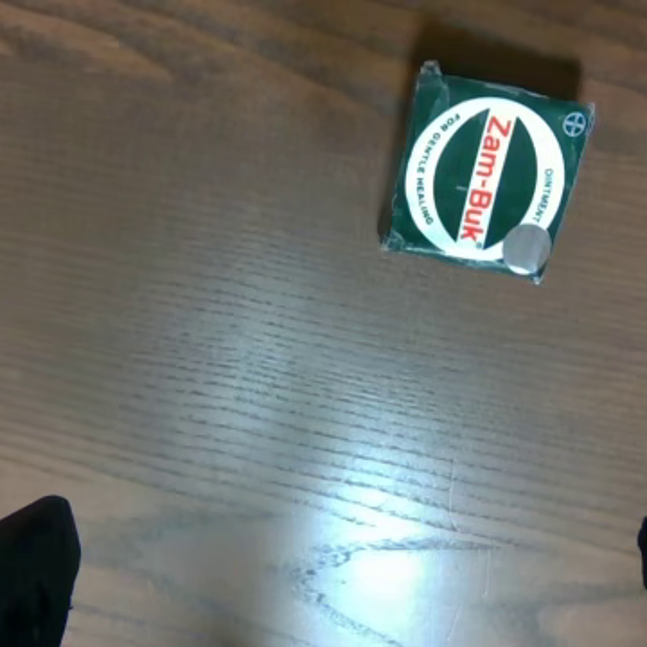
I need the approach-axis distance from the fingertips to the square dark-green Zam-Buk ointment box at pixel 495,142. That'd be 136 mm.
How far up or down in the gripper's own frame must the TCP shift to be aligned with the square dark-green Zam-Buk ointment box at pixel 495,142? Shift 41 mm up.
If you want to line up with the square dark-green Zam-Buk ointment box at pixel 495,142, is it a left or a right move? Confirmed: right.
